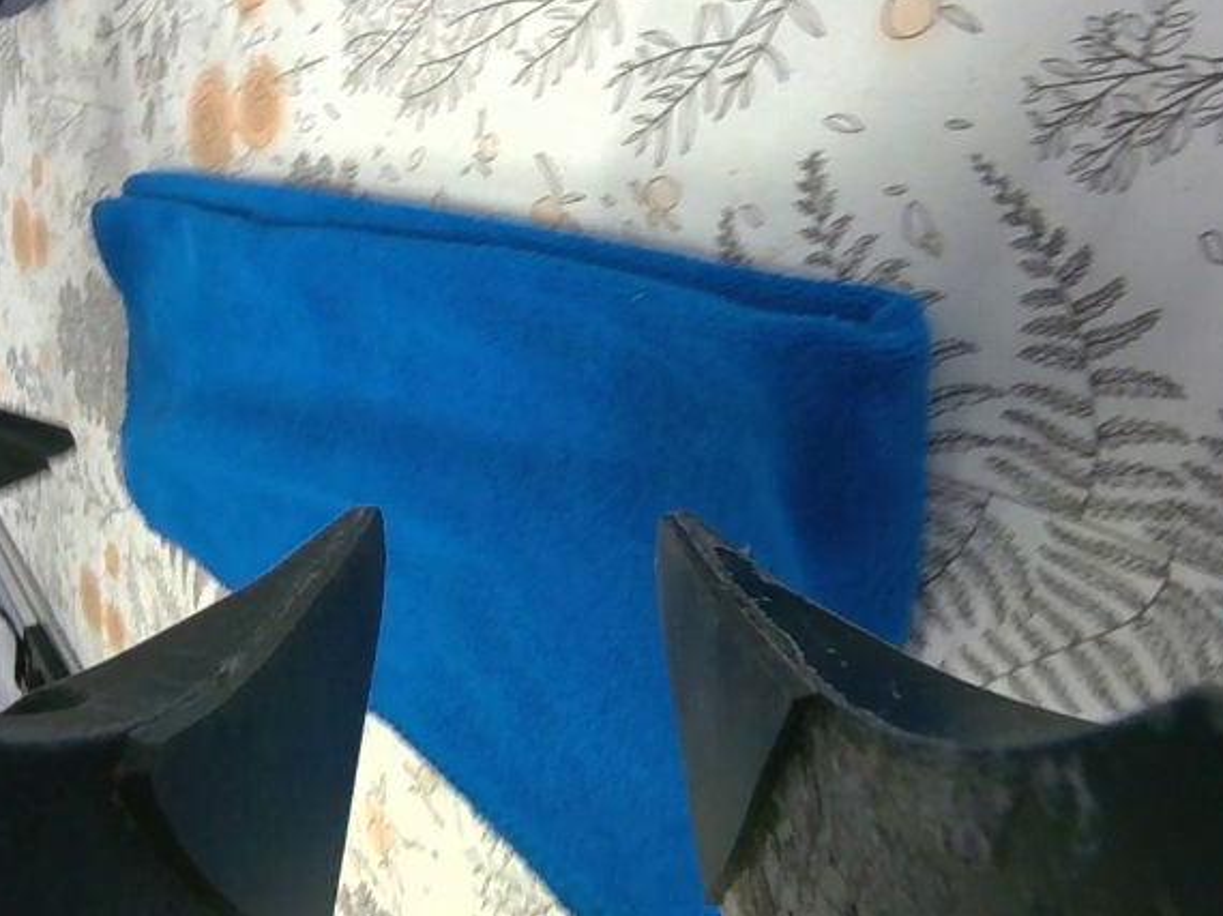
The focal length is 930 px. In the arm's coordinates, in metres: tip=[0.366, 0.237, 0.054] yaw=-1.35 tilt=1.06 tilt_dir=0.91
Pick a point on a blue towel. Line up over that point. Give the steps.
Blue towel: at (537, 387)
Spot straight below the gripper: (704, 481)
Gap right in the picture ≈ -0.048 m
Gap up in the picture ≈ 0.015 m
Picture right, in the arm's axes = (cos(yaw), sin(yaw)) = (cos(-1.35), sin(-1.35)) = (0.219, -0.976)
Picture up, in the arm's axes = (-sin(yaw), cos(yaw)) = (0.976, 0.219)
Move = gap right · picture right + gap up · picture up = -0.048 · (0.219, -0.976) + 0.015 · (0.976, 0.219) = (0.004, 0.050) m
New position = tip + move = (0.366, 0.237) + (0.004, 0.050) = (0.370, 0.287) m
Length of the move = √(0.004² + 0.050²) = 0.050 m
Lined up to begin with (within 0.02 m)? 0.050 ≥ 0.02, so no
